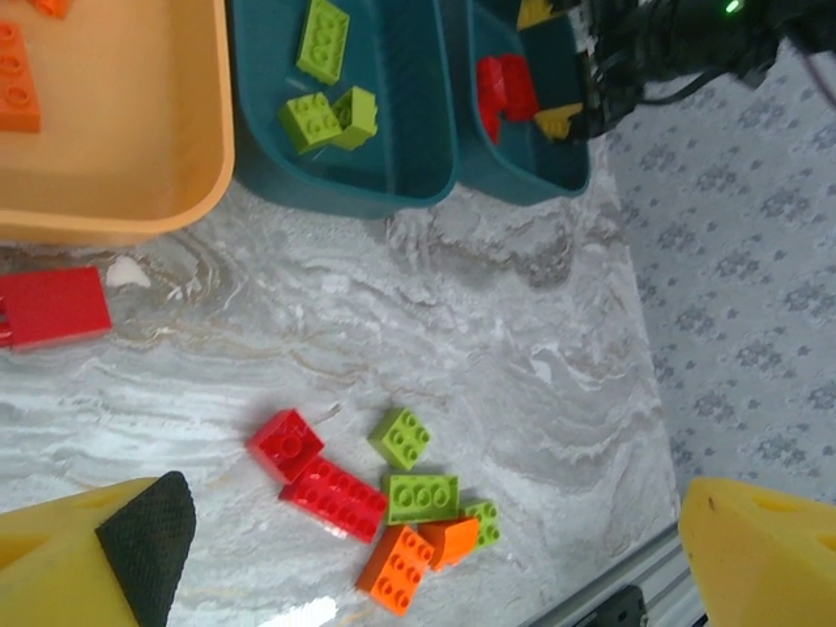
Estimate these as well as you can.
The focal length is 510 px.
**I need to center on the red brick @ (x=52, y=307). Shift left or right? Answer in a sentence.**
It's left for the red brick @ (x=52, y=307).

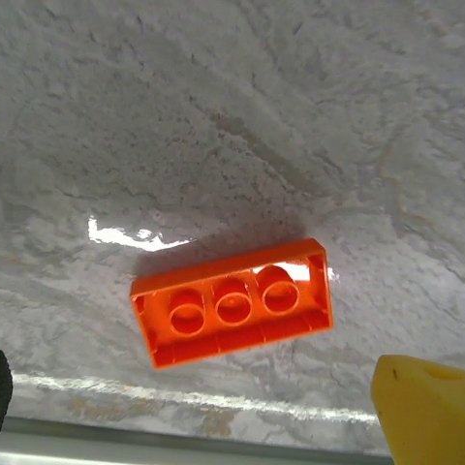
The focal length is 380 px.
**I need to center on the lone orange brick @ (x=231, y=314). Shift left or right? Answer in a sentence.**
It's right for the lone orange brick @ (x=231, y=314).

